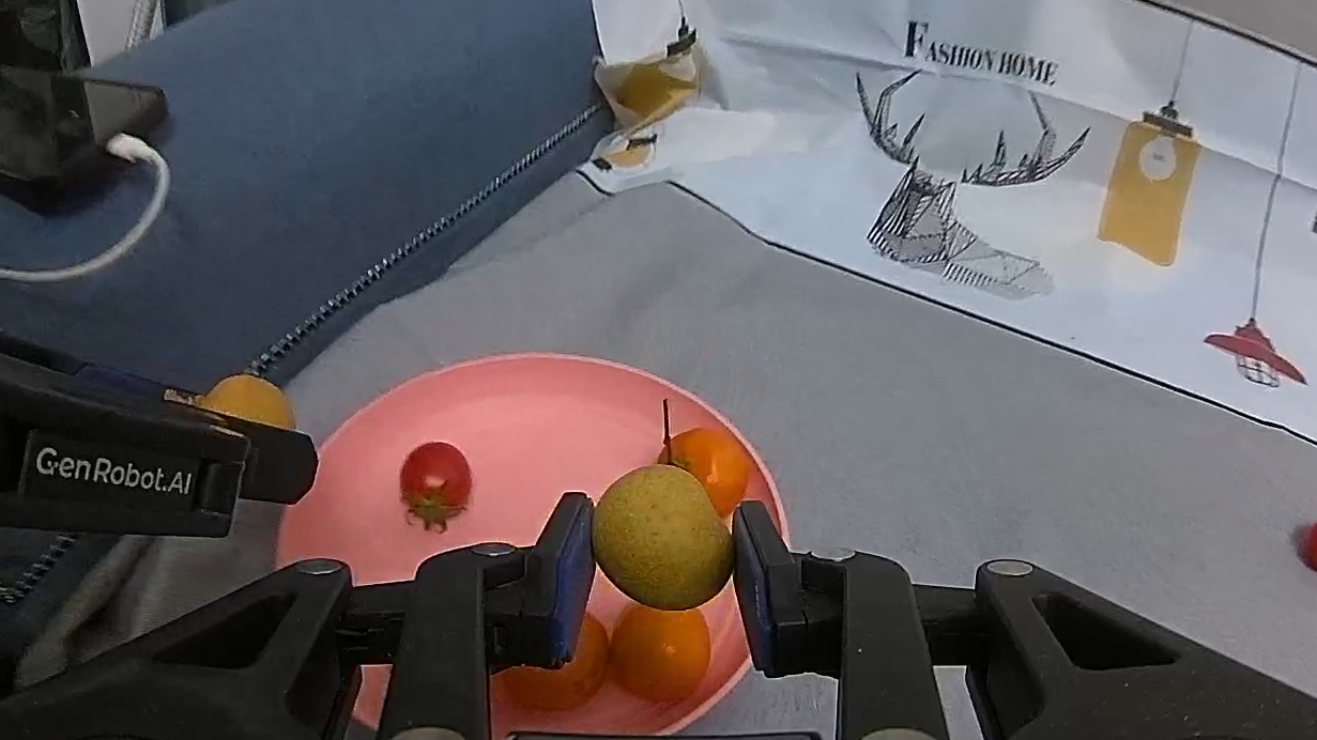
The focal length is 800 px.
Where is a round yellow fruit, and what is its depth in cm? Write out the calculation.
Location: (663, 546)
Opposite edges: (621, 477), (696, 605)
Span in the image = sqrt((696 - 621)^2 + (605 - 477)^2) = 148 px
Physical span ≈ 2.6 cm
Distance = focal length * physical span / span in the image = 800 * 2.6 / 148 = 14.1 cm
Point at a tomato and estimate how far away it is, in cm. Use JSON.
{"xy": [432, 474], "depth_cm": 31.5}
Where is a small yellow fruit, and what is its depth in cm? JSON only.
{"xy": [242, 397], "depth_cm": 18.6}
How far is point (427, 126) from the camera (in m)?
0.422
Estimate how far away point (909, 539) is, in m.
0.330
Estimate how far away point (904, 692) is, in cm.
6.6
